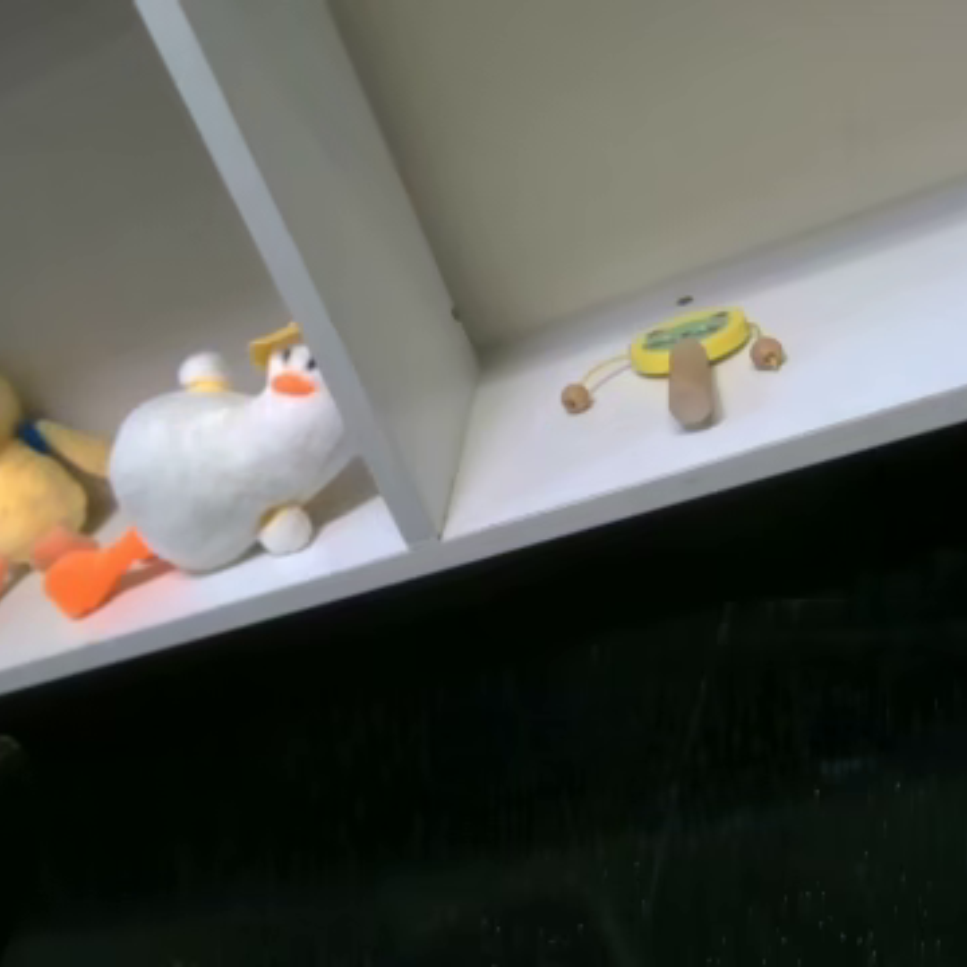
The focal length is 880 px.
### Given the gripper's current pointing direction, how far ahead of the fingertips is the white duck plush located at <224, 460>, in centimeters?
Estimated 23.8 cm.

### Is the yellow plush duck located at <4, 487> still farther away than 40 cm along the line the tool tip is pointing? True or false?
False.

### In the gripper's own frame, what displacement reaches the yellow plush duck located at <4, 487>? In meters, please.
Go 0.240 m left, 0.140 m down and 0.323 m forward.

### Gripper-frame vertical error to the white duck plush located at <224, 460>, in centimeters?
In gripper coordinates, the vertical correction needed to align with the white duck plush located at <224, 460> is 8.1 cm down.

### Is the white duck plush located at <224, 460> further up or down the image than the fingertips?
The white duck plush located at <224, 460> is further up in the image.

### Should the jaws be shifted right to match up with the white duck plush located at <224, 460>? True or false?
False.

